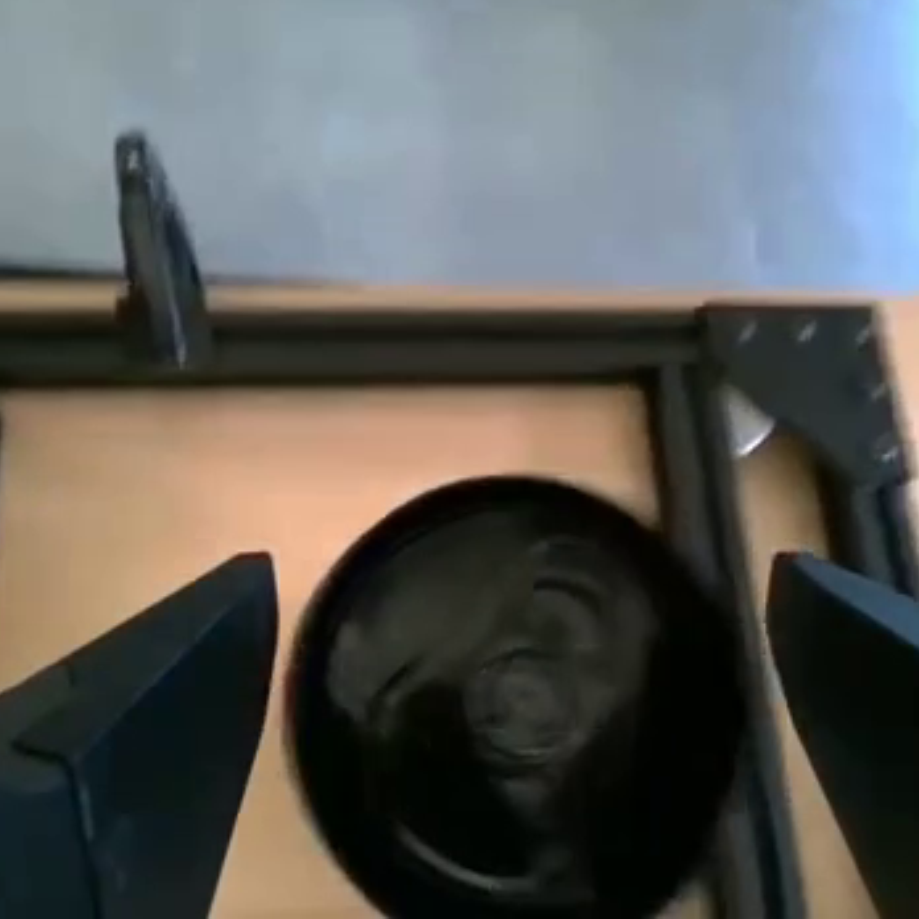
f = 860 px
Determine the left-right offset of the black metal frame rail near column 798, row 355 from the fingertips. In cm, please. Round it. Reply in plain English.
In the left-right direction, the black metal frame rail near column 798, row 355 is displaced from the claw by 11 cm to the right.
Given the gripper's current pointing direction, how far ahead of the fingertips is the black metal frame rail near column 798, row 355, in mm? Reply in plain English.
Moving straight along its axis, the tool tip reaches the level of the black metal frame rail near column 798, row 355 after 179 mm.
